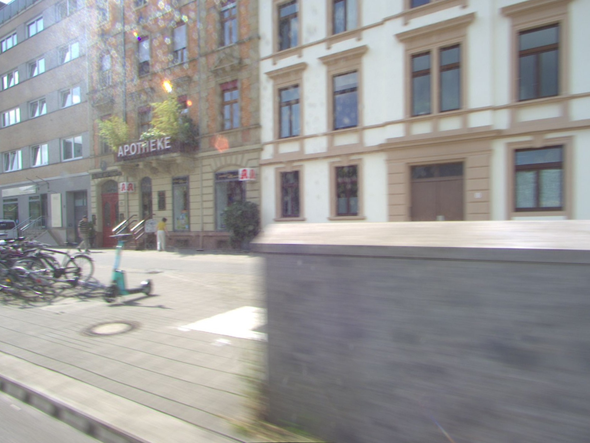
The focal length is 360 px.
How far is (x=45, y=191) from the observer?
25.6m

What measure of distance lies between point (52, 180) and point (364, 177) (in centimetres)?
2273

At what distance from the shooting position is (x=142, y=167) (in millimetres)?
18748

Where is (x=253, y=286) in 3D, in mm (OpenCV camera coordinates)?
(-947, 1427, 8205)

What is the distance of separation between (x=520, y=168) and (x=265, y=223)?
967 cm

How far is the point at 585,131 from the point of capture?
34.7 feet

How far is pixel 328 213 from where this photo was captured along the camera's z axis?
14.6m

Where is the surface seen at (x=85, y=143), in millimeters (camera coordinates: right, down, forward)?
(-13460, -4809, 23032)

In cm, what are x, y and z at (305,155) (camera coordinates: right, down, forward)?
(43, -257, 1482)

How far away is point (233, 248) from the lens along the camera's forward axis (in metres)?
16.9

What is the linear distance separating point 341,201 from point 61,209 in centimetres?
2039

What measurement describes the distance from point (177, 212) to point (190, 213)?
1230 millimetres

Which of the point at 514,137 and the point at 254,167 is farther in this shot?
the point at 254,167

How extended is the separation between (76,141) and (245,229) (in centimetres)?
1650

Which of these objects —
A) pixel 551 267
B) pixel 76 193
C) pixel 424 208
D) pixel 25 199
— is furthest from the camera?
pixel 25 199

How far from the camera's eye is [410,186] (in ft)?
42.9

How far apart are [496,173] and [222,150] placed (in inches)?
443

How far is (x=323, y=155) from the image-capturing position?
14426 mm

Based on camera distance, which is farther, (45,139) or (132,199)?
(45,139)

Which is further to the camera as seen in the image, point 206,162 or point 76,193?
point 76,193

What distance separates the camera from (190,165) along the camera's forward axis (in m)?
17.8

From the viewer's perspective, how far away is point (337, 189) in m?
14.5

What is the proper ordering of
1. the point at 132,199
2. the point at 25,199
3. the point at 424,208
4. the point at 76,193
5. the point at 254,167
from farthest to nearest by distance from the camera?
the point at 25,199
the point at 76,193
the point at 132,199
the point at 254,167
the point at 424,208
